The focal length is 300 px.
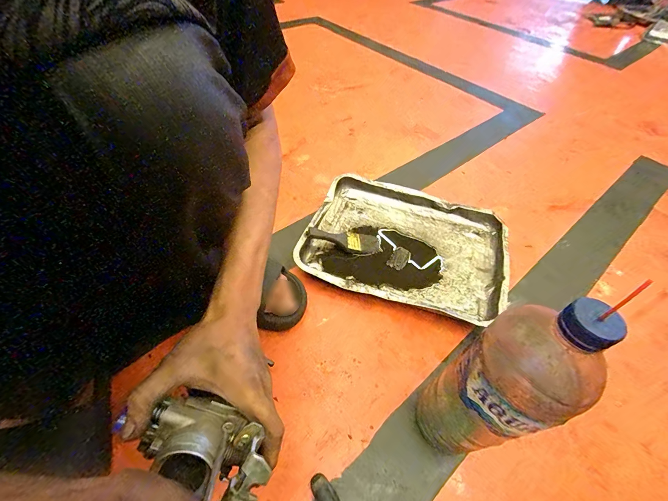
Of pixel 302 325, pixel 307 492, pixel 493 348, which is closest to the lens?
pixel 493 348

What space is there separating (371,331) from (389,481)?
0.676ft

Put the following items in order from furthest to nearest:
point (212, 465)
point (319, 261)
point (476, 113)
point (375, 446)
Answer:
point (476, 113) → point (319, 261) → point (375, 446) → point (212, 465)

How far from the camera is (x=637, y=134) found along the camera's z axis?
0.998 m

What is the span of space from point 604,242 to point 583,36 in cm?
189.5

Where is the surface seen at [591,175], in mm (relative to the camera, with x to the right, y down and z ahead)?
(699, -204, 823)

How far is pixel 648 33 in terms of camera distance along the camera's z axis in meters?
1.722

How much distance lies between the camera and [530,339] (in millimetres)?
223

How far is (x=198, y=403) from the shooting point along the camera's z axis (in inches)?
9.81

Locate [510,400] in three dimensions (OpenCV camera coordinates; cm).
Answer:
(13.6, 11.6, 23.4)

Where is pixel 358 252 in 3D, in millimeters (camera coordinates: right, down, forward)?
(51, 5, 620)

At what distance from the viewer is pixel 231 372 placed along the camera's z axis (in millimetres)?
247

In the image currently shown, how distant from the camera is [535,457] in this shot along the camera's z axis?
417 mm

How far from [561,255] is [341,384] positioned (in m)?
0.590

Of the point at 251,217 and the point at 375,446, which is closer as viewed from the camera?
the point at 251,217

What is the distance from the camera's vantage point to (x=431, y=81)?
1.134 metres

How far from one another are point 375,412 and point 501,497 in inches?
7.15

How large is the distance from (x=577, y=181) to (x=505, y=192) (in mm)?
202

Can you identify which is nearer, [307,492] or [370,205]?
[307,492]

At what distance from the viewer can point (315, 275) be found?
1.821 ft

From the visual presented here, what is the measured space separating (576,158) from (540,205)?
28.0cm

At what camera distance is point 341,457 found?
404 millimetres
